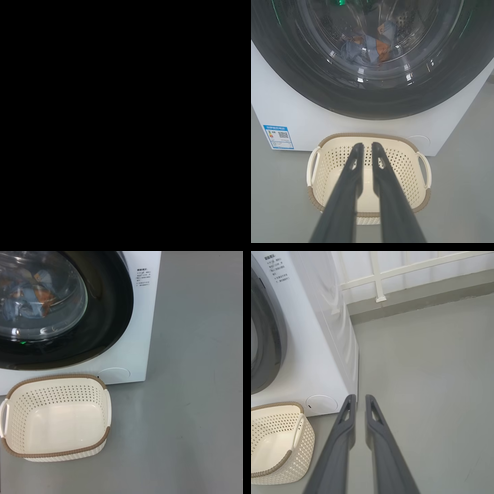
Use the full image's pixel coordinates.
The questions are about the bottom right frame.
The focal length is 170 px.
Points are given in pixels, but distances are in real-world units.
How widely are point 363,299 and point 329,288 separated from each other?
0.70 meters

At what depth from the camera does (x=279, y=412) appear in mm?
503

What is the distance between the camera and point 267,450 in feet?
1.72

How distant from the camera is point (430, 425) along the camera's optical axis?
469mm

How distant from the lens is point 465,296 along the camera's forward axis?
3.251ft

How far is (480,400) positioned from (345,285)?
931 millimetres

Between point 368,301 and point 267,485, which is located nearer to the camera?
point 267,485

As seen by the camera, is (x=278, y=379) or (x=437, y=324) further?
(x=437, y=324)

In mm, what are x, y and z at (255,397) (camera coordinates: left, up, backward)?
(375, -80, -485)

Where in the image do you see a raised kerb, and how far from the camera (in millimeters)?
[426, 295], 1004 millimeters

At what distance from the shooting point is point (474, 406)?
0.49 meters

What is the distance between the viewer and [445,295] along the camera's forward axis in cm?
98.4

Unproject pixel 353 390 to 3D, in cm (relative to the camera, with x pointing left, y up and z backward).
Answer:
(6.5, -6.0, -54.5)

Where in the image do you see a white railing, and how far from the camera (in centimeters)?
(375,274), 98.5 centimeters

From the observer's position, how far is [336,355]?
42.3 cm

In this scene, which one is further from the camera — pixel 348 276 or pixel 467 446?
pixel 348 276

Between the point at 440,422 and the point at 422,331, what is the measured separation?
50.5cm

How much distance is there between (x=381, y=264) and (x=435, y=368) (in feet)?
2.49

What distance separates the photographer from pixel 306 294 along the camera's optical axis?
0.31 meters
